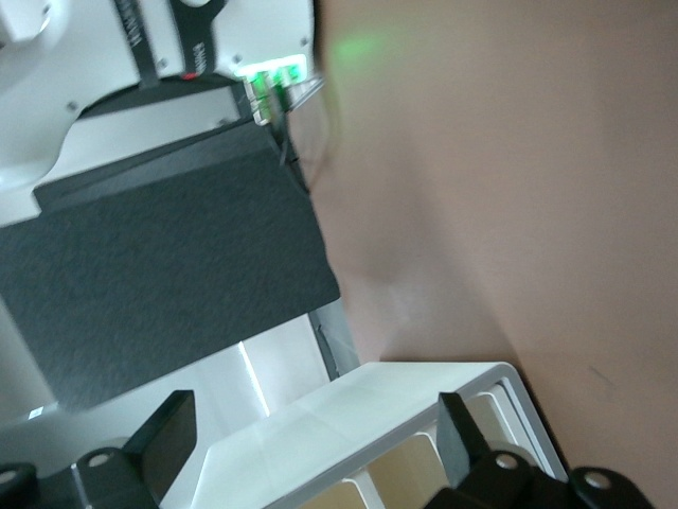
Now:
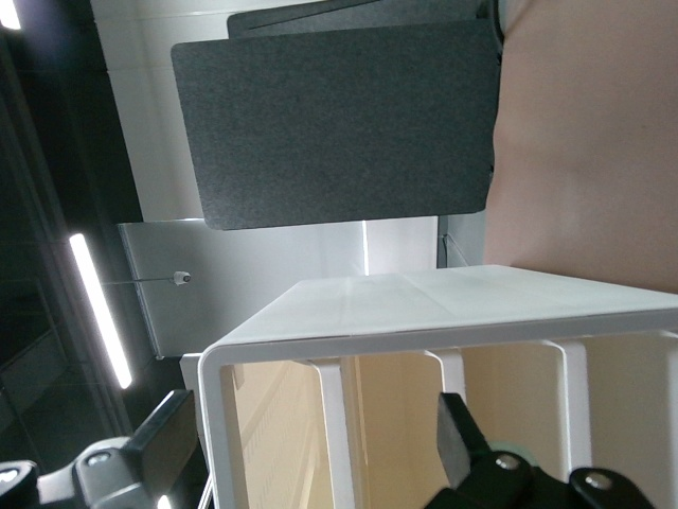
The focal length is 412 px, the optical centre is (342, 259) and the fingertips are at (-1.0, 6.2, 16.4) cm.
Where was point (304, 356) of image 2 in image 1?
out of view
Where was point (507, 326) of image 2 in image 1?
[388, 436]
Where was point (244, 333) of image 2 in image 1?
out of view
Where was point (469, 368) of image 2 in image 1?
[377, 475]
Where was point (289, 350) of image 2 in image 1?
out of view
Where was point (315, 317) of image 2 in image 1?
[248, 491]
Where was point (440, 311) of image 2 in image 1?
[340, 440]
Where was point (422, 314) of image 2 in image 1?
[329, 449]
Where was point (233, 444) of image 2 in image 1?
out of view
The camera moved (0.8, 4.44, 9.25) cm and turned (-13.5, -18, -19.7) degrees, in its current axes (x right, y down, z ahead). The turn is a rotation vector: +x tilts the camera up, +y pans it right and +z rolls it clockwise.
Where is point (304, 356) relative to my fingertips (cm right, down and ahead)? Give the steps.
Match in image 1: out of view, so can't triangulate
Depth ≈ 21.7 cm
Right of the camera = (x - centre x) · depth / focal length = (304 - 342) · 21.7 / 412 = -2.0 cm
Down from the camera = (y - centre y) · depth / focal length = (356 - 259) · 21.7 / 412 = 5.1 cm
Offset = (right, down, depth) - fingertips = (-2.0, 5.1, 21.7) - (-1.0, 6.2, 16.4) = (-1.0, -1.1, 5.3) cm
Would closing now pinch that exact spot? no
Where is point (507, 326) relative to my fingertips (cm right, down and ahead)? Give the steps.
Match in image 1: (388, 436)
Lens distortion: small
Without the rotation = (388, 436) rotated by (13.5, 18, 19.7) degrees = (469, 365)
Disparity in y = 365 - 326 = 39 px
Pixels from centre = 365 - 259 = 106 px
Depth = (focal length · move down - pixels from centre · move ahead) / disparity = (412 · 4.44 - 106 · 9.25) / 39 = (1829.28 - 980.5) / 39 = 848.78 / 39 = 21.8 cm
Right of the camera = (x - centre x) · depth / focal length = (507 - 342) · 21.8 / 412 = 8.7 cm
Down from the camera = (y - centre y) · depth / focal length = (326 - 259) · 21.8 / 412 = 3.5 cm
Offset = (right, down, depth) - fingertips = (8.7, 3.5, 21.8) - (-1.0, 6.2, 16.4) = (9.7, -2.7, 5.4) cm
Would closing now pinch that exact spot? no
